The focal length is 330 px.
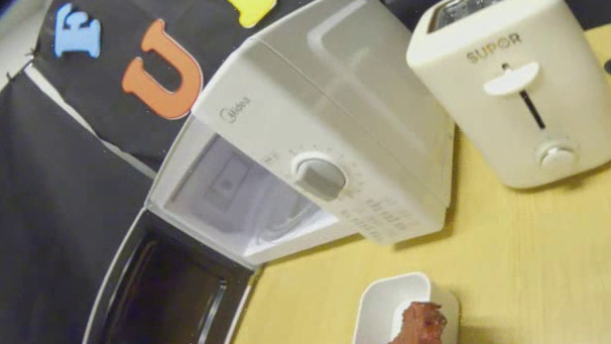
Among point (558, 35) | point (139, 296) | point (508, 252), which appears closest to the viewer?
point (558, 35)

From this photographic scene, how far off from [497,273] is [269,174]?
1.825 feet

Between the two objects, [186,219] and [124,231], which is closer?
[186,219]

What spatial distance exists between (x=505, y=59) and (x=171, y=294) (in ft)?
1.926

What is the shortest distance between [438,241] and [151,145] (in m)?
1.114

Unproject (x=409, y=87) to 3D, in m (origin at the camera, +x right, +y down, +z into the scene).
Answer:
(0.105, -0.106, 0.328)

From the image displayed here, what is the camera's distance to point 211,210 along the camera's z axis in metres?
0.596

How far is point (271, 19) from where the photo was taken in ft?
2.199

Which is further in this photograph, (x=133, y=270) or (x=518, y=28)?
(x=133, y=270)

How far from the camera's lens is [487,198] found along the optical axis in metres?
0.271

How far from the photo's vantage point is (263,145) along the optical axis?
0.259 m

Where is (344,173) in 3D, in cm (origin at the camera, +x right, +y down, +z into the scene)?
(3.0, 0.1, 25.3)

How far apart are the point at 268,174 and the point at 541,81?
598 mm

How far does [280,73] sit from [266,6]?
57.1 cm

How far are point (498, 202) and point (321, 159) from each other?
0.166 meters

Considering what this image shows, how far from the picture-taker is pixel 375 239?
1.015 ft

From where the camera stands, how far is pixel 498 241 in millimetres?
229

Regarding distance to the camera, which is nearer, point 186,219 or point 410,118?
point 410,118

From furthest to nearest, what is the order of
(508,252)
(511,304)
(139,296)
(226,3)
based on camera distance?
(226,3) > (139,296) > (508,252) > (511,304)

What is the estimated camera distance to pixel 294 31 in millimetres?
252

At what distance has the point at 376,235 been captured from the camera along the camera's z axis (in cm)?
30.4

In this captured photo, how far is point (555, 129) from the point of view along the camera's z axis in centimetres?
17.6

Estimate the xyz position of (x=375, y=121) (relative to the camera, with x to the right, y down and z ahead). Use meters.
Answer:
(0.055, -0.048, 0.261)
